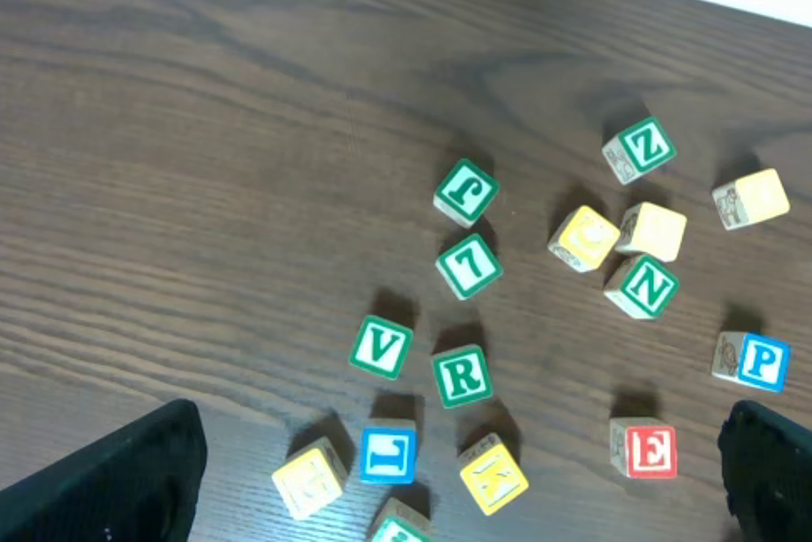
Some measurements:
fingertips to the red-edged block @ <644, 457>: 11 in
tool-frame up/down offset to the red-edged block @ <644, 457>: down: 7 in
